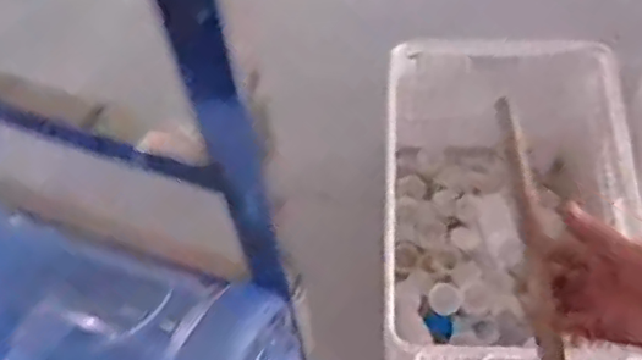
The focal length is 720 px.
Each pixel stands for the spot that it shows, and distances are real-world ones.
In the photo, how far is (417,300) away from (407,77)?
0.424m

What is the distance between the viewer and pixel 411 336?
1304 millimetres

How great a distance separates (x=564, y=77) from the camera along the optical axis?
1266 mm

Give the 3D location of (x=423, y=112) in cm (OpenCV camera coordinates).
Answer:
(20.6, -13.4, 142.8)

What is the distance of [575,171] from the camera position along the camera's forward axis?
1385 millimetres

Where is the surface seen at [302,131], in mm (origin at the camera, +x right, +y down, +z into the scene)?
(-36, -99, 1459)

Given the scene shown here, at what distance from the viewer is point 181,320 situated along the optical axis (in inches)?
24.32

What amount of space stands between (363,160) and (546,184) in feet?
1.225

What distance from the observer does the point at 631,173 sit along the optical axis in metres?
1.164

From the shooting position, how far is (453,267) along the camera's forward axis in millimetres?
1375

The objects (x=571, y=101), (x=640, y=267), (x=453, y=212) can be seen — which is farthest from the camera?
(x=453, y=212)

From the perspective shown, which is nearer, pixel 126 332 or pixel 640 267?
pixel 640 267

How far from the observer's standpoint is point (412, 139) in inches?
58.40

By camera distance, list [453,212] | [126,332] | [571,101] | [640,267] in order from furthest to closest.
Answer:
[453,212] → [571,101] → [126,332] → [640,267]

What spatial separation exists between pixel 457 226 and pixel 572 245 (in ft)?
2.984

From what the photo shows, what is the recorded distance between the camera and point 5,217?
67.7 cm

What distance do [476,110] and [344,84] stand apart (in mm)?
263

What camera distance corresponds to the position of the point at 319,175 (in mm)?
1484

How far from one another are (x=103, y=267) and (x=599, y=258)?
42.1cm

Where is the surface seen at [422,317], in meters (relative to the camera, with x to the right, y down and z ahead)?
(0.190, 0.258, 1.323)

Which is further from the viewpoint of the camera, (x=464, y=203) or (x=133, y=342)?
(x=464, y=203)

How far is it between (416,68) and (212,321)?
84.2 cm

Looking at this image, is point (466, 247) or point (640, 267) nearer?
point (640, 267)
